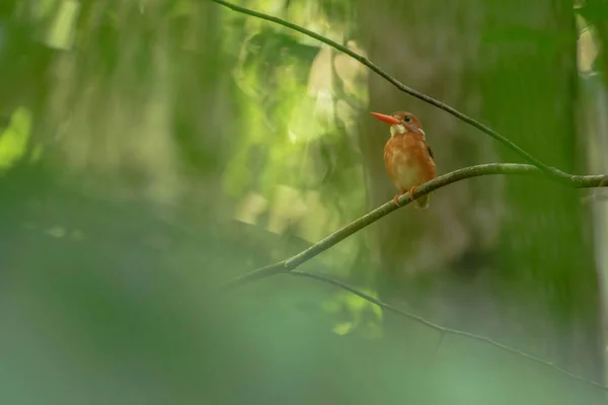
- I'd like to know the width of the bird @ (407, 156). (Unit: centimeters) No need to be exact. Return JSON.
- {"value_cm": 5}
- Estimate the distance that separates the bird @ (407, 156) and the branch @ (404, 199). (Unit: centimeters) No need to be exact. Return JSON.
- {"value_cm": 6}
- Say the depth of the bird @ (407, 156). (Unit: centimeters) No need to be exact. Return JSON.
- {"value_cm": 107}
